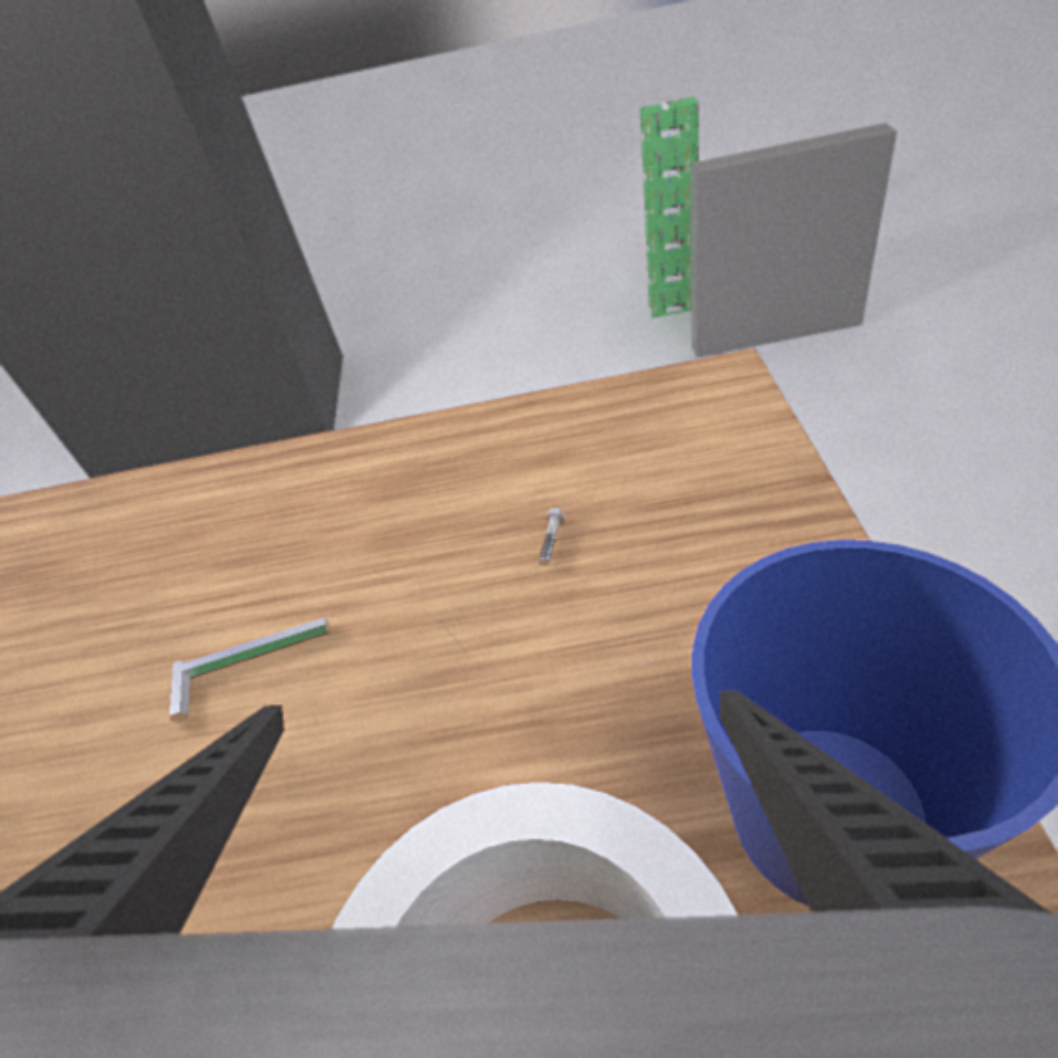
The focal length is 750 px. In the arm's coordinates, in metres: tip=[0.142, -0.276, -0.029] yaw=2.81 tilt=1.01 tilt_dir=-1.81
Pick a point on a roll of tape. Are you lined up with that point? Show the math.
Roll of tape: pixel (533, 862)
Where the gripper would land, going straight down: (543, 825)
Error right in the image: about -0.005 m
Error up in the image: about -0.004 m
Image right, in the arm's axes = (cos(yaw), sin(yaw)) = (cos(2.81), sin(2.81)) = (-0.946, 0.326)
Image up, in the arm's axes = (-sin(yaw), cos(yaw)) = (-0.326, -0.946)
Move = error right * image right + error up * image up = -0.005 * (-0.946, 0.326) + (-0.004) * (-0.326, -0.946) = (0.006, 0.002) m
Goal = tip + move = (0.142, -0.276) + (0.006, 0.002) = (0.148, -0.274) m
Length of the move = sqrt(0.006^2 + 0.002^2) = 0.006 m
Lined up (within 0.02 m)? 0.006 < 0.02, so yes
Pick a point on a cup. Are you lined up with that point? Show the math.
Cup: pixel (887, 688)
Where the gripper would land, going straight down: (543, 825)
Error right in the image: about 0.105 m
Error up in the image: about 0.039 m
Image right, in the arm's axes = (cos(yaw), sin(yaw)) = (cos(2.81), sin(2.81)) = (-0.946, 0.326)
Image up, in the arm's axes = (-sin(yaw), cos(yaw)) = (-0.326, -0.946)
Move = error right * image right + error up * image up = 0.105 * (-0.946, 0.326) + 0.039 * (-0.326, -0.946) = (-0.112, -0.003) m
Goal = tip + move = (0.142, -0.276) + (-0.112, -0.003) = (0.030, -0.279) m
Length of the move = sqrt((-0.112)^2 + (-0.003)^2) = 0.112 m
Lined up (within 0.02 m)? 0.112 >= 0.02, so no
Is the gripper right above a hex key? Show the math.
Hex key: pixel (233, 658)
Where the gripper would land, going straight down: (543, 825)
Error right in the image: about -0.133 m
Error up in the image: about 0.099 m
Image right, in the arm's axes = (cos(yaw), sin(yaw)) = (cos(2.81), sin(2.81)) = (-0.946, 0.326)
Image up, in the arm's axes = (-sin(yaw), cos(yaw)) = (-0.326, -0.946)
Move = error right * image right + error up * image up = -0.133 * (-0.946, 0.326) + 0.099 * (-0.326, -0.946) = (0.094, -0.137) m
Goal = tip + move = (0.142, -0.276) + (0.094, -0.137) = (0.236, -0.413) m
Length of the move = sqrt(0.094^2 + (-0.137)^2) = 0.166 m
Lined up (within 0.02 m)? 0.166 >= 0.02, so no
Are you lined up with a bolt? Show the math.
Bolt: pixel (548, 543)
Where the gripper would land, going straight down: (543, 825)
Error right in the image: about 0.002 m
Error up in the image: about 0.141 m
Image right, in the arm's axes = (cos(yaw), sin(yaw)) = (cos(2.81), sin(2.81)) = (-0.946, 0.326)
Image up, in the arm's axes = (-sin(yaw), cos(yaw)) = (-0.326, -0.946)
Move = error right * image right + error up * image up = 0.002 * (-0.946, 0.326) + 0.141 * (-0.326, -0.946) = (-0.048, -0.133) m
Goal = tip + move = (0.142, -0.276) + (-0.048, -0.133) = (0.094, -0.409) m
Length of the move = sqrt((-0.048)^2 + (-0.133)^2) = 0.141 m
Lined up (within 0.02 m)? 0.141 >= 0.02, so no
